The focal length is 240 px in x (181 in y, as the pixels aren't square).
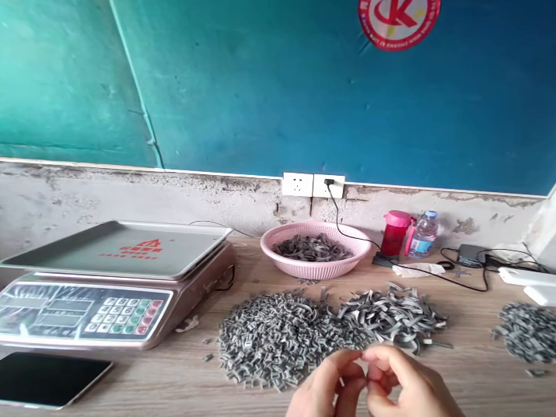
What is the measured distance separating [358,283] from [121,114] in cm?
79.4

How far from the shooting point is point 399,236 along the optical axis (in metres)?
0.651

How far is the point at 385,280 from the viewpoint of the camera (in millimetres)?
565

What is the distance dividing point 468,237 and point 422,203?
0.804 ft

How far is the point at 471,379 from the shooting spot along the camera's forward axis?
289mm

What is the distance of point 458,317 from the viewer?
414 millimetres

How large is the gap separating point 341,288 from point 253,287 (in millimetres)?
209

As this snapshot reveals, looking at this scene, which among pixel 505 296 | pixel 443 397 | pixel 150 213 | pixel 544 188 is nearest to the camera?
pixel 443 397

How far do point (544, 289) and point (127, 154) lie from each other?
3.887ft

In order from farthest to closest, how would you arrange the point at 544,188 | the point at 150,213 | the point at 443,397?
the point at 150,213 → the point at 544,188 → the point at 443,397

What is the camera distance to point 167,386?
36.2cm

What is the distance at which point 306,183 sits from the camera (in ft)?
2.392

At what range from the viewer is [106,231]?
28.41 inches

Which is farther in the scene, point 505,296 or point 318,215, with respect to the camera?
point 318,215

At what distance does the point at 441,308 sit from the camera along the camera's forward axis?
449mm

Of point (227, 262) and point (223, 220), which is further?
point (223, 220)

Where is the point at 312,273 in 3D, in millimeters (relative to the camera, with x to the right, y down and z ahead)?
(84, 214, 588)

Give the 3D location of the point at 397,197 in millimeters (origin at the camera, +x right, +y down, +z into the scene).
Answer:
(355, -49, 682)

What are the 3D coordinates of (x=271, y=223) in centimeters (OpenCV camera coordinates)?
(-1.5, 6.5, 82.7)

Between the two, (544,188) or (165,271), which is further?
(544,188)

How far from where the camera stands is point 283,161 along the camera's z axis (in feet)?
2.344

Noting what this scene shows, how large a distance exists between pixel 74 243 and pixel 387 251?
30.39 inches

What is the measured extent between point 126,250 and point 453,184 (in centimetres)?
85.0
